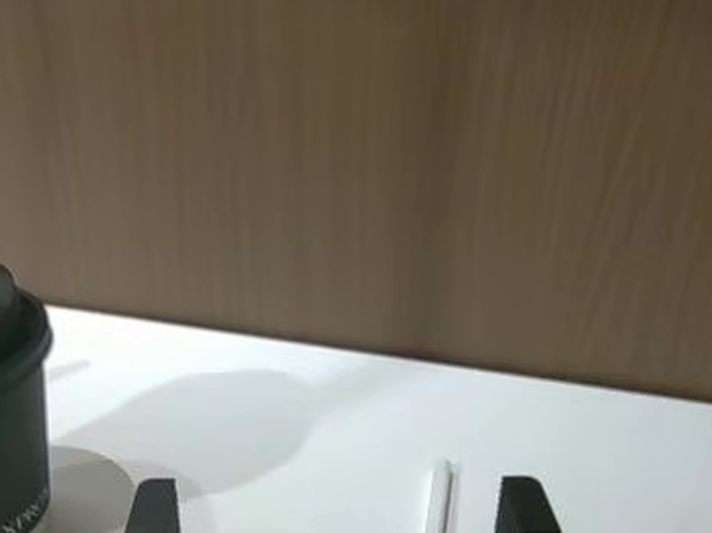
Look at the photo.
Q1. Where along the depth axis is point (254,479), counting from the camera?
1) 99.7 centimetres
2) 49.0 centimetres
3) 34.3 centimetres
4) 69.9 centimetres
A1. 3

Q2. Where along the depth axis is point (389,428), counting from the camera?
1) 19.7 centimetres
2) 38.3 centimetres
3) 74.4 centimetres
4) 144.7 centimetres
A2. 2

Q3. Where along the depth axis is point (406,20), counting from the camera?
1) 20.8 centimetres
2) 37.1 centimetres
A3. 2

